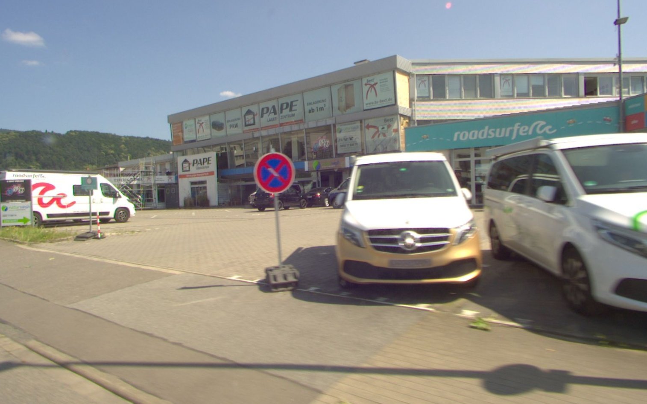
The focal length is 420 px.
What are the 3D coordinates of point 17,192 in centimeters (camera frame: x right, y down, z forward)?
(-1193, -36, 1590)

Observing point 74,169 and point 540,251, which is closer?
point 540,251

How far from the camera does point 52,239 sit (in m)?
13.0

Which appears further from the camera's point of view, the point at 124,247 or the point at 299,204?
the point at 299,204

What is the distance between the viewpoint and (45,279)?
25.2 feet

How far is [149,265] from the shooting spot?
8.50 metres

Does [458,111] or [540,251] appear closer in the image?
[540,251]

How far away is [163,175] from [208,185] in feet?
25.9

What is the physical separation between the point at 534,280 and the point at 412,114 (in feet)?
95.7

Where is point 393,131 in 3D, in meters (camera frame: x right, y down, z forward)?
(5.43, -5.30, 32.75)

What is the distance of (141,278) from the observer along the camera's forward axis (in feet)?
24.2

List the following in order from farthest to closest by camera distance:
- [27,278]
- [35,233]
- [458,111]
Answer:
[458,111] > [35,233] > [27,278]

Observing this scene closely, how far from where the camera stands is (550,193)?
513 cm

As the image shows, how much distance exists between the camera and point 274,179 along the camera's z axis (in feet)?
20.6

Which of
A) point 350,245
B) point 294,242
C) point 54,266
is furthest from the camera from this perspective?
point 294,242

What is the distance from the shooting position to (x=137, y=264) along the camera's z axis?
8.63 metres

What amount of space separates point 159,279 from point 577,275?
618cm

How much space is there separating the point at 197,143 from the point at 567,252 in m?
46.1

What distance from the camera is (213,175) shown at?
44.0 m

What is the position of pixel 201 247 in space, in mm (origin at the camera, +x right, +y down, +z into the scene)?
(-3203, 1136, 10890)

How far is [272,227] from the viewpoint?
15.1 m

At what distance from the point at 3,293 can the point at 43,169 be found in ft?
45.2

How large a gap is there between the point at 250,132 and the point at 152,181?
594 inches
